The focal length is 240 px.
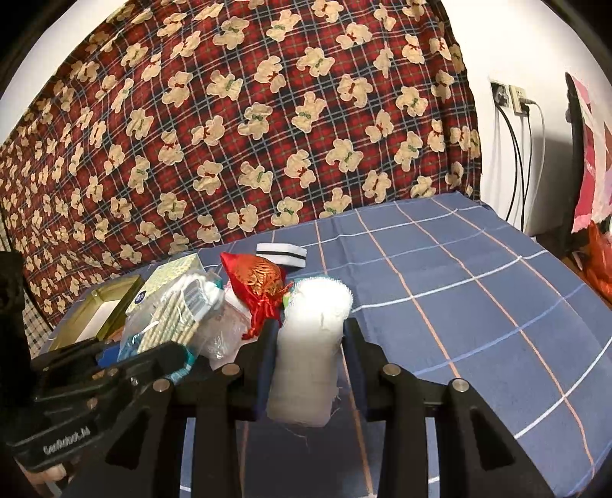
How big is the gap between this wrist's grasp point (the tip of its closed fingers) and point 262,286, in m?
0.111

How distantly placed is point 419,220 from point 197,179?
442mm

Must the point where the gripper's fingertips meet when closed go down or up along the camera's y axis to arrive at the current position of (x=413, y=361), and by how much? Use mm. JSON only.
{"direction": "down", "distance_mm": 47}

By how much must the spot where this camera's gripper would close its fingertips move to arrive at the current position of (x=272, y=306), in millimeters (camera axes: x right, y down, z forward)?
(-35, 4, 89)

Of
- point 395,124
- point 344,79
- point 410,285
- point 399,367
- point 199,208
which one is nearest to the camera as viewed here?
point 399,367

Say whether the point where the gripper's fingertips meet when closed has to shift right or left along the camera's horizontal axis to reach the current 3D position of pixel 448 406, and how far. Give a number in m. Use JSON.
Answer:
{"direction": "right", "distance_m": 0.047}

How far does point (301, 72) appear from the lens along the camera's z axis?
1.120 ft

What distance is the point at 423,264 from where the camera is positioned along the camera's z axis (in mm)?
285

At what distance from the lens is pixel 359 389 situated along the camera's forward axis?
76mm

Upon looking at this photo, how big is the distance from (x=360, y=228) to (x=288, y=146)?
21.3 cm

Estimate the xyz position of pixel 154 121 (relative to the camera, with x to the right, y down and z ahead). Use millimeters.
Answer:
(-310, -287, 332)

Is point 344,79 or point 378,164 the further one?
point 378,164

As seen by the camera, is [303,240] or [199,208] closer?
[303,240]

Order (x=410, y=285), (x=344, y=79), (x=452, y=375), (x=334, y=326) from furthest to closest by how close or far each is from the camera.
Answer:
(x=344, y=79), (x=410, y=285), (x=452, y=375), (x=334, y=326)

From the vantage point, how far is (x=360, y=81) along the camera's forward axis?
0.347 meters

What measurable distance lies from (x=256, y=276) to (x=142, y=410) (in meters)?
0.187

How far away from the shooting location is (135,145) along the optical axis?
13.68 inches

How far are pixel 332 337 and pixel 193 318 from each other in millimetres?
83

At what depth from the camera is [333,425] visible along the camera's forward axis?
14.5cm

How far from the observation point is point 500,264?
0.773 feet

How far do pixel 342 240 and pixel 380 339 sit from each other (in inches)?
8.49

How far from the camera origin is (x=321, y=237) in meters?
0.419

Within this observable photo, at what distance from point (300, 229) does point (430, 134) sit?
0.362 m

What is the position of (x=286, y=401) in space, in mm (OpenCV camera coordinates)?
(-10, 64, 95)

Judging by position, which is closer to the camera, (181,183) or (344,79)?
(344,79)

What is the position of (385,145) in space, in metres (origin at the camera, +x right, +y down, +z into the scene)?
(0.156, -0.242, 0.420)

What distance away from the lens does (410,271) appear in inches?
11.00
